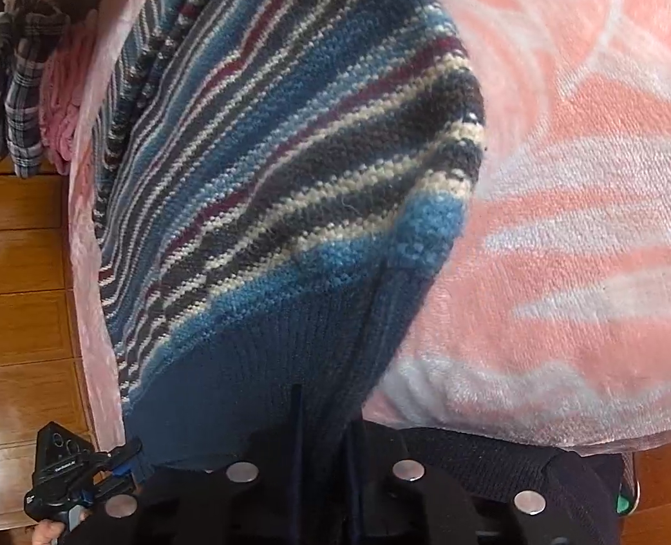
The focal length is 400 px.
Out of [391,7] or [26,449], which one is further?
[26,449]

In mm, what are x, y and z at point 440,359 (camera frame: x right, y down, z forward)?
(35, 29, 128)

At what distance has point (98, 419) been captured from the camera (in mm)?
698

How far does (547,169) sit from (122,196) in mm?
429

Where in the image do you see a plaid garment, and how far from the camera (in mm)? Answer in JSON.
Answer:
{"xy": [13, 93], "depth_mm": 719}

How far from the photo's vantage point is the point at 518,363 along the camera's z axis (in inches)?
4.20

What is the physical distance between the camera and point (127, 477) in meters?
0.342

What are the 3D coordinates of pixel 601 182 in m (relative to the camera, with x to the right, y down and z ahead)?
(0.072, -0.025, 0.088)

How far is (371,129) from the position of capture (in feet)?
0.439

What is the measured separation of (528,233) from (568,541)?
8.2 centimetres

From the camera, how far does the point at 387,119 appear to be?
12.9cm

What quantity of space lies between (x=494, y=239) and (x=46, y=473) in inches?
19.59

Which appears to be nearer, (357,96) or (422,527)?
(422,527)

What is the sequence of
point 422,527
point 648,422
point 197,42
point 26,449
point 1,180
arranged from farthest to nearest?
1. point 1,180
2. point 26,449
3. point 197,42
4. point 648,422
5. point 422,527

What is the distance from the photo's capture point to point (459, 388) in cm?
12.3

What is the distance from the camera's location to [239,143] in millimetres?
204

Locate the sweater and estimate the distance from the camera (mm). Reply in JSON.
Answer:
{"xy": [284, 163], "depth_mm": 167}

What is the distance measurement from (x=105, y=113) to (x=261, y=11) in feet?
1.216

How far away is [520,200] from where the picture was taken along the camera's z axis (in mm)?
107
